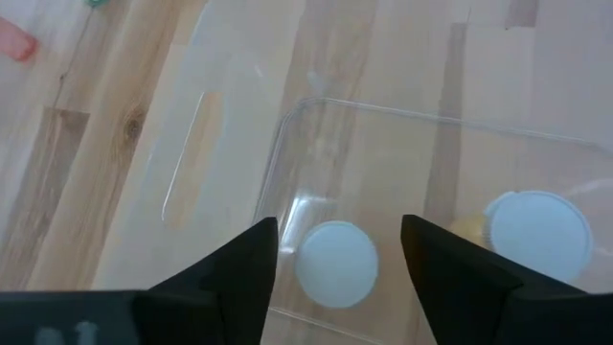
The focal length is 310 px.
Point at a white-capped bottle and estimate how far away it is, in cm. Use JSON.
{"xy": [335, 264], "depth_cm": 9.8}
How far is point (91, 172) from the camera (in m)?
0.201
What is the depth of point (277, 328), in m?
0.159
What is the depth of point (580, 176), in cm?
15.0
